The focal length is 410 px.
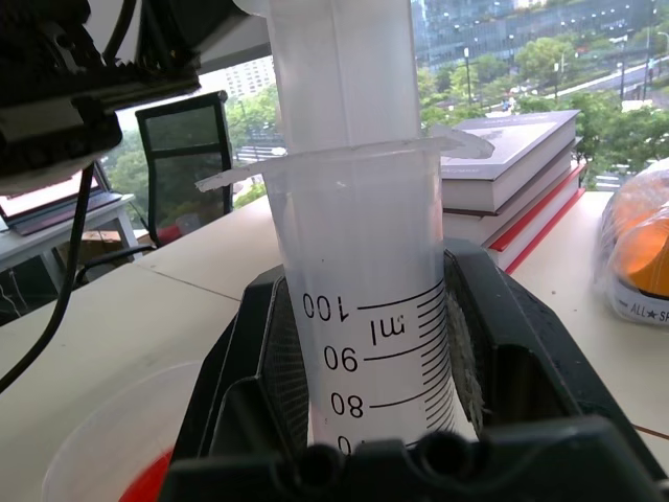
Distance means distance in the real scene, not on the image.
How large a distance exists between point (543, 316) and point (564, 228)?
0.482 metres

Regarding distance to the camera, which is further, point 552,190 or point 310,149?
point 552,190

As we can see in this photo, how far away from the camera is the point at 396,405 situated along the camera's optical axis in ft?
0.269

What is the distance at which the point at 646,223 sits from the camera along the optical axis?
0.942ft

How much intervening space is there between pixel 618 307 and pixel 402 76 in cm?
31.6

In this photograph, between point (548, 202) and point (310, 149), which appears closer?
point (310, 149)

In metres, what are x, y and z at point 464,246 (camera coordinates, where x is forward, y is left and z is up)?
(0.087, -0.029, 0.001)

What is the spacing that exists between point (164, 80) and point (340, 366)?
0.365ft

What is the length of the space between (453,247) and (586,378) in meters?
0.035

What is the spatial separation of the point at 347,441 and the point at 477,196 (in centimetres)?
33.6

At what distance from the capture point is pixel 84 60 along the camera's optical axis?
11.5cm

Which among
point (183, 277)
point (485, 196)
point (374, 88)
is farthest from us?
point (183, 277)

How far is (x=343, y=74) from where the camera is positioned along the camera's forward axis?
0.234 ft

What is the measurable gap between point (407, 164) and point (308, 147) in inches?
0.72

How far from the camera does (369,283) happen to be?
0.075m

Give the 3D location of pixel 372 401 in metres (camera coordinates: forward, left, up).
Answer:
(0.081, -0.009, -0.030)

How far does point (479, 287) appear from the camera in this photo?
73 millimetres

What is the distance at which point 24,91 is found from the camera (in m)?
0.107

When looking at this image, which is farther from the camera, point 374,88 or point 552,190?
point 552,190

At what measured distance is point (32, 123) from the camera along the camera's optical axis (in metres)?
0.111

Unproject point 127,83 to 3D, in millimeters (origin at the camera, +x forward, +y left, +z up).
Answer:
(125, 62, 51)

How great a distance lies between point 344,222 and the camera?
0.239 ft

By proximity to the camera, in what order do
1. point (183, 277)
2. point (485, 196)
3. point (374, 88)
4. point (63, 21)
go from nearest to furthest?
point (374, 88) → point (63, 21) → point (485, 196) → point (183, 277)
